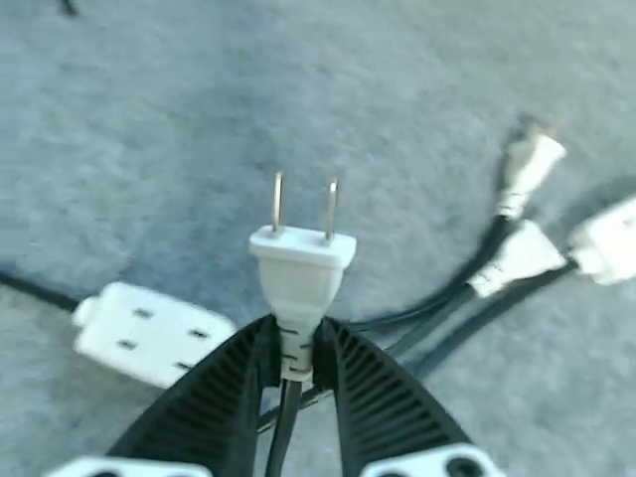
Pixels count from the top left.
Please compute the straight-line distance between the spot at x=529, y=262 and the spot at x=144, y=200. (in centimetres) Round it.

The distance is about 17 cm.

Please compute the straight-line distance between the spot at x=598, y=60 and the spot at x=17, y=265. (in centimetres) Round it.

The distance is about 31 cm.

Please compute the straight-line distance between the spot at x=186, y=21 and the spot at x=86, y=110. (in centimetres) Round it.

The distance is about 7 cm.

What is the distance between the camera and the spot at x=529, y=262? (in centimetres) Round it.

Around 20 cm.

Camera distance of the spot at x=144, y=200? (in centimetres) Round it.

Close to 20 cm.

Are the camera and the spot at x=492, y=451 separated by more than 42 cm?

No

